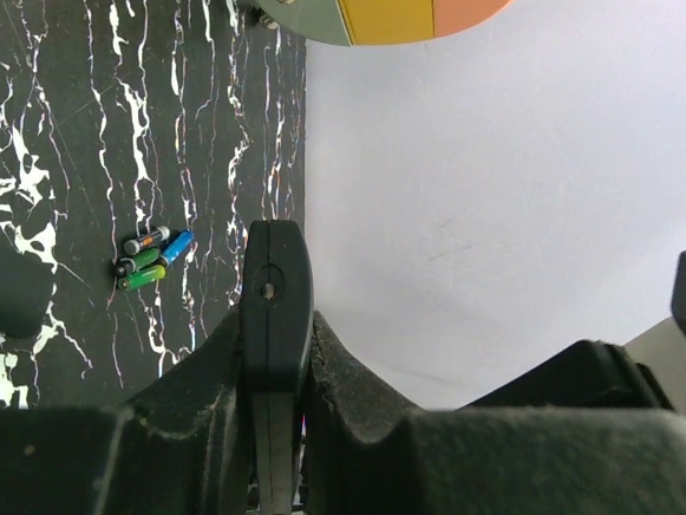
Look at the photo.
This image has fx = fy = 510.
point [338, 18] or point [513, 278] in front - Point [338, 18]
point [51, 80] depth - 0.251 meters
point [51, 80] ↔ point [592, 142] distance - 0.648 meters
nearer the camera, point [156, 196] or point [399, 513] - Point [399, 513]
Distance (point [513, 278], point [608, 297]) - 0.123 meters
point [608, 297] camera depth - 0.730 meters
depth to point [592, 142] - 0.693 meters
spatial distance point [156, 196] to point [338, 18] - 0.246 meters
